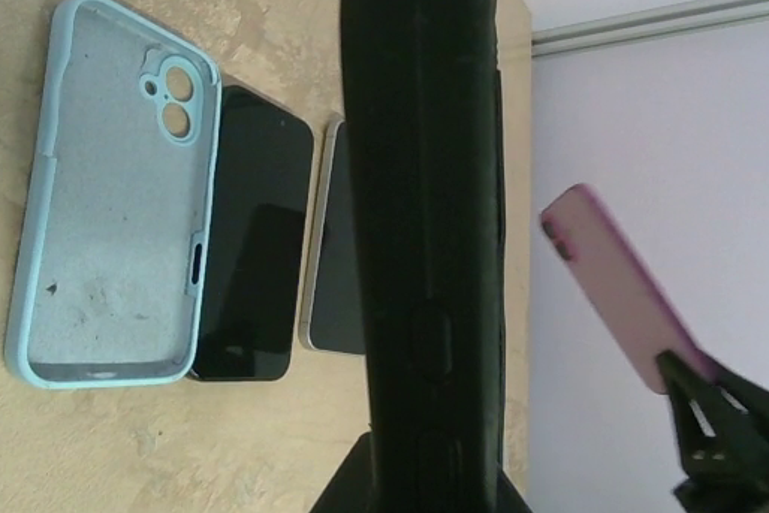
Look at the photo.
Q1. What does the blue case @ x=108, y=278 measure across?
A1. About 76mm

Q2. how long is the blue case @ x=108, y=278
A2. About 152mm

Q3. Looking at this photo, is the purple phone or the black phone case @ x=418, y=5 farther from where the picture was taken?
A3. The purple phone

